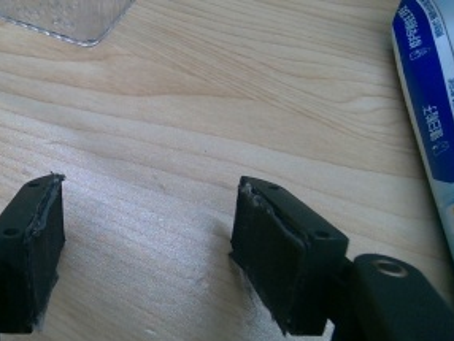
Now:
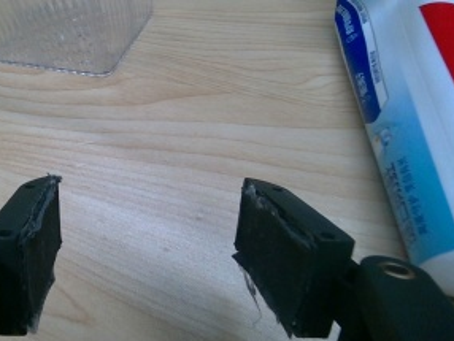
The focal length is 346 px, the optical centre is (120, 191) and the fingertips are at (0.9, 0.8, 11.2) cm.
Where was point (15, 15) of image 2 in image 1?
out of view
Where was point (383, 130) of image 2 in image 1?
out of view
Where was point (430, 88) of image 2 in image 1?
out of view
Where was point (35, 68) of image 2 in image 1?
out of view
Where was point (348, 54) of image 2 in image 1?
[410, 75]
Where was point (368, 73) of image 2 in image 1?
[446, 110]
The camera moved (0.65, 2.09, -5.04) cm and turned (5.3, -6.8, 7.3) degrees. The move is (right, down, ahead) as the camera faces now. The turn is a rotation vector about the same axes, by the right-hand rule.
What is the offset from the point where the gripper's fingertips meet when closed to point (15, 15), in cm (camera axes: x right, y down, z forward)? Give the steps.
Match in image 1: out of view, so can't triangulate
Estimated depth ≈ 19.4 cm
Right of the camera ≈ -6.0 cm
Down from the camera ≈ -10.0 cm
Offset = (right, down, depth) - fingertips = (-6.0, -10.0, 19.4) - (0.9, 0.8, 11.2) = (-6.9, -10.8, 8.2) cm
Is that point where the fingertips would close? no
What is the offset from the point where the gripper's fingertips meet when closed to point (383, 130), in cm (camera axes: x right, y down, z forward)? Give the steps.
Match in image 1: out of view, so can't triangulate
Estimated depth ≈ 13.3 cm
Right of the camera = (x - centre x) × depth / focal length = (383 - 120) × 13.3 / 346 = 10.1 cm
Down from the camera = (y - centre y) × depth / focal length = (130 - 191) × 13.3 / 346 = -2.3 cm
Offset = (right, down, depth) - fingertips = (10.1, -2.3, 13.3) - (0.9, 0.8, 11.2) = (9.2, -3.1, 2.1) cm
Is that point where the fingertips would close? no
